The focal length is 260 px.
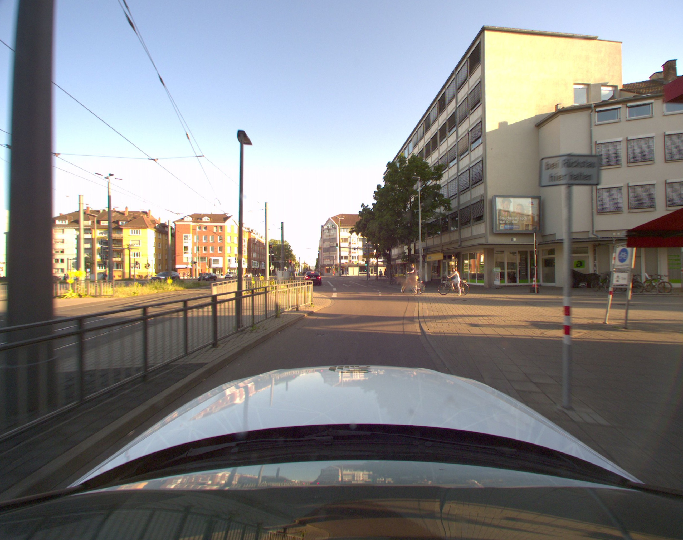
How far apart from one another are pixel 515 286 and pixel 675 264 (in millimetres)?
9030

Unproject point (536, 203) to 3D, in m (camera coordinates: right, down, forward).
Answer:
(14.44, -4.87, 19.39)

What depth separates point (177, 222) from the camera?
249 ft

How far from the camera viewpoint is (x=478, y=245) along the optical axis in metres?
17.6

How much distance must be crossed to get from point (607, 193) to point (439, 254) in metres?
11.8

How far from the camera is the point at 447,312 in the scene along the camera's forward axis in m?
8.86

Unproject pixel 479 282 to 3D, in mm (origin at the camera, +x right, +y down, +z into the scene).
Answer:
(10775, 1129, 20606)

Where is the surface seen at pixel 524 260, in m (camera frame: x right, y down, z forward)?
(15.01, -0.68, 21.51)

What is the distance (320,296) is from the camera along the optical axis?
14.5 meters

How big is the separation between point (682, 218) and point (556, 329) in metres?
3.00

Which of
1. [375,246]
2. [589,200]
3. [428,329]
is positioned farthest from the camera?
[375,246]

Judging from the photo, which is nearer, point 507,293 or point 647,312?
point 647,312

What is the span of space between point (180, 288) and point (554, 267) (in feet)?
98.0

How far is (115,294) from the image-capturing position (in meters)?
15.3

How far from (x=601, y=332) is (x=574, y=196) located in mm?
17087

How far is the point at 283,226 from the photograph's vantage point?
26.4 metres

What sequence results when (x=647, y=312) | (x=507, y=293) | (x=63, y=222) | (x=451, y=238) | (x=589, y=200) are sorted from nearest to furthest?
(x=647, y=312), (x=507, y=293), (x=589, y=200), (x=451, y=238), (x=63, y=222)

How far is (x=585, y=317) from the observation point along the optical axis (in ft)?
26.1

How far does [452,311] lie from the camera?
8969 millimetres

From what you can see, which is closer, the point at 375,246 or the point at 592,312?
the point at 592,312

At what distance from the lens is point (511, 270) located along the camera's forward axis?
841 inches

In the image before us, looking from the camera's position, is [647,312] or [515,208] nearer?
[647,312]

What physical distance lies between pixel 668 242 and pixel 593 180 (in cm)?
451
